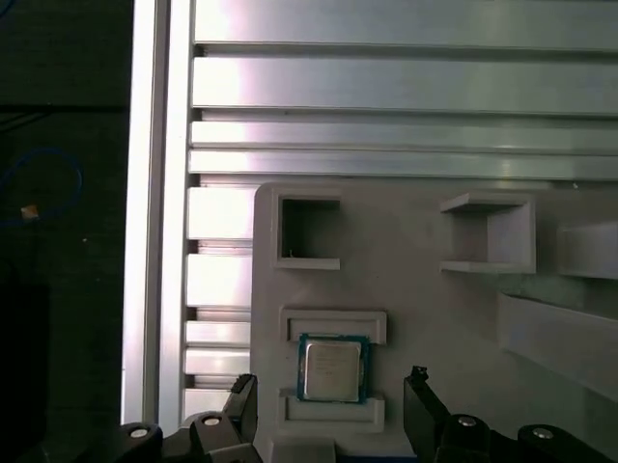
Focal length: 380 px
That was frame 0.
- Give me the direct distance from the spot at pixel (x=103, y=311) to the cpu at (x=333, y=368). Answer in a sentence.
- Going straight from the spot at pixel (x=103, y=311) to the cpu at (x=333, y=368) covers 42.5 inches.
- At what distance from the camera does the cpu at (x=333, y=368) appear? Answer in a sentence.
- The distance between the lens and the cpu at (x=333, y=368) is 8.1 inches.
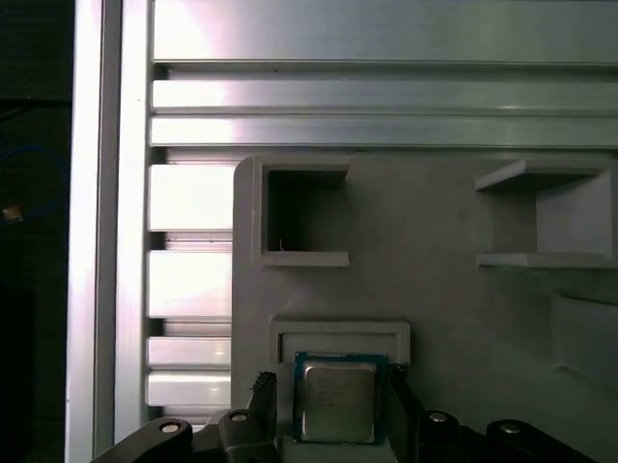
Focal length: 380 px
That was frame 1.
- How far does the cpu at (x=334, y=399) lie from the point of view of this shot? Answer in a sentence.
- Seen from the camera, the cpu at (x=334, y=399) lies at a depth of 6.0 inches.
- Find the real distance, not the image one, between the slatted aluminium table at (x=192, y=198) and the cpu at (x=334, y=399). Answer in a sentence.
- Measured in 3D, the distance from the slatted aluminium table at (x=192, y=198) to the cpu at (x=334, y=399) is 4.3 inches.
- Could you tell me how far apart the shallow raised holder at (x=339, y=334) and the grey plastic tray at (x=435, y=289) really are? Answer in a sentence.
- distance from the shallow raised holder at (x=339, y=334) to the grey plastic tray at (x=435, y=289) is roughly 1.9 inches
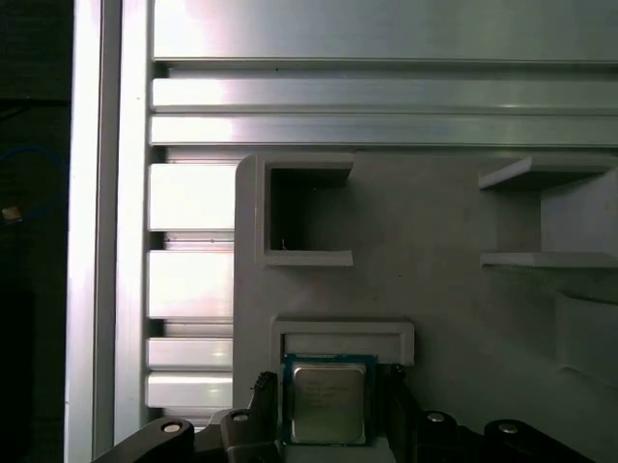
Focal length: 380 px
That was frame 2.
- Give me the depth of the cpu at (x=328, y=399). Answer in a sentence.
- Looking through the camera, the cpu at (x=328, y=399) is about 6.0 inches away.
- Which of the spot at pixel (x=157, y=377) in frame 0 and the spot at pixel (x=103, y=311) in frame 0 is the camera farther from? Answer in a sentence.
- As for the spot at pixel (x=157, y=377) in frame 0 and the spot at pixel (x=103, y=311) in frame 0, the farther away is the spot at pixel (x=103, y=311) in frame 0.
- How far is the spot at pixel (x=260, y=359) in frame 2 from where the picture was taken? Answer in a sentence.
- By my estimate, the spot at pixel (x=260, y=359) in frame 2 is 6.5 inches from the camera.
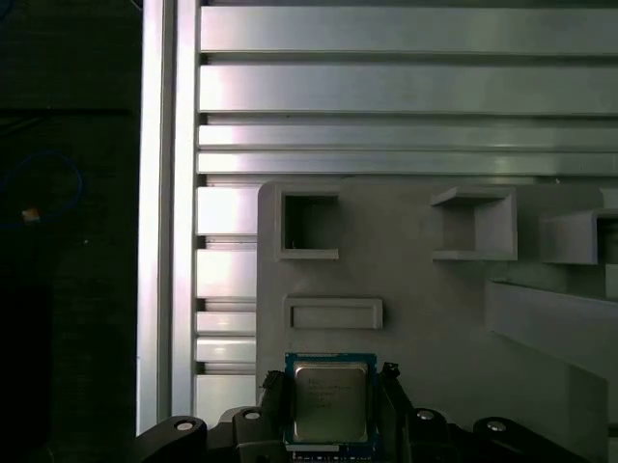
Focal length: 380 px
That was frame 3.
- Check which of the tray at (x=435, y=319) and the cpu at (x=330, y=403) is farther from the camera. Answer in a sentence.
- In terms of distance to the camera, between the tray at (x=435, y=319) and the cpu at (x=330, y=403) the larger belongs to the tray.
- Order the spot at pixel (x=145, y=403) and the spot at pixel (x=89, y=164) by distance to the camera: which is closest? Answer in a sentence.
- When the spot at pixel (x=145, y=403) and the spot at pixel (x=89, y=164) are compared by distance to the camera, the closer is the spot at pixel (x=145, y=403).
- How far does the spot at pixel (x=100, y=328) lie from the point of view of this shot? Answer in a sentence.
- From where the picture was taken, the spot at pixel (x=100, y=328) is about 43.2 inches away.
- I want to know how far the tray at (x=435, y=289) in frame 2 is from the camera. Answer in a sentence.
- From where the picture was taken, the tray at (x=435, y=289) in frame 2 is about 6.6 inches away.
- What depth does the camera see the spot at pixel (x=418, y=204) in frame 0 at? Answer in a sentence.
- The spot at pixel (x=418, y=204) in frame 0 lies at roughly 8.7 inches from the camera.
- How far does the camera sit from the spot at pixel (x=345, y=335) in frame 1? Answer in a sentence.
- The image puts the spot at pixel (x=345, y=335) in frame 1 at a depth of 6.3 inches.
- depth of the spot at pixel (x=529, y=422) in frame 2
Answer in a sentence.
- The distance from the camera to the spot at pixel (x=529, y=422) in frame 2 is 6.5 inches.
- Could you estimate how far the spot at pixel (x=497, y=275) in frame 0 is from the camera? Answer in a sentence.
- From where the picture was taken, the spot at pixel (x=497, y=275) in frame 0 is about 8.7 inches away.
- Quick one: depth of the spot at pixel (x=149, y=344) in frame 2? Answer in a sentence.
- Along the camera's viewing axis, the spot at pixel (x=149, y=344) in frame 2 is 6.9 inches out.
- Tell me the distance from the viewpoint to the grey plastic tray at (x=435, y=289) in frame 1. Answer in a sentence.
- The grey plastic tray at (x=435, y=289) in frame 1 lies at roughly 6.6 inches from the camera.
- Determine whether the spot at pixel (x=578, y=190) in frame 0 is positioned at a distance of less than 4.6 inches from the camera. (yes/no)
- no
